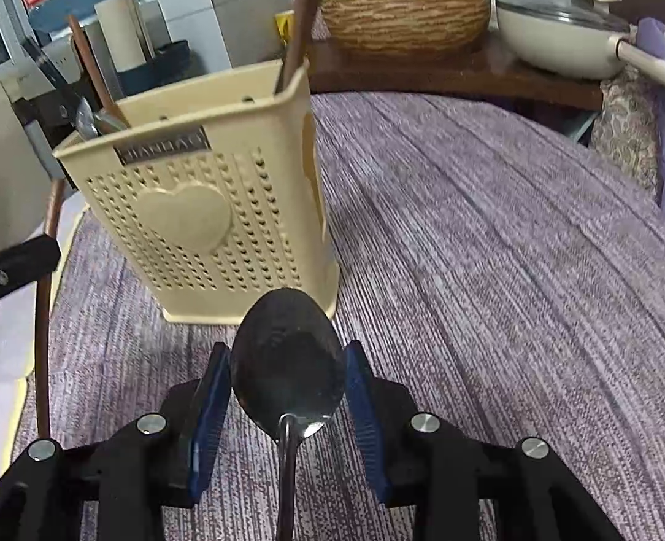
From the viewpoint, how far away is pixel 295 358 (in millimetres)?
108

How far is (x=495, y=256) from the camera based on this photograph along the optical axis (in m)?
0.27

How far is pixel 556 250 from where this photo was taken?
0.26 m

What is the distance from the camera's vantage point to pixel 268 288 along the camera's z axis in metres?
0.23

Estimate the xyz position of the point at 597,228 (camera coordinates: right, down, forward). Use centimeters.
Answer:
(23.7, -3.4, 27.3)

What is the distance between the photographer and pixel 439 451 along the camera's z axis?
0.07 meters

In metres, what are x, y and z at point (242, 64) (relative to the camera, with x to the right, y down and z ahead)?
(-0.211, -0.510, 0.817)

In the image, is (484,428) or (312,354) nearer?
(312,354)

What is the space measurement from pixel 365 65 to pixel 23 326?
2.350ft

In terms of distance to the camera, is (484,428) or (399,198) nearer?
(484,428)

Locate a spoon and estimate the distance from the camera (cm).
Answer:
[287, 355], 10.8 cm

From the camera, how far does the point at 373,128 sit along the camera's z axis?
446 mm

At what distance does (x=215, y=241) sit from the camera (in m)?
0.20

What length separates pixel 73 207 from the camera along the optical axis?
431mm

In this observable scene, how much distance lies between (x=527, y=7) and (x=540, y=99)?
0.551 feet

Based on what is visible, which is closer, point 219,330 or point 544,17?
point 219,330

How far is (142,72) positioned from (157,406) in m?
0.70

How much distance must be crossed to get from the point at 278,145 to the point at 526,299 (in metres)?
0.19
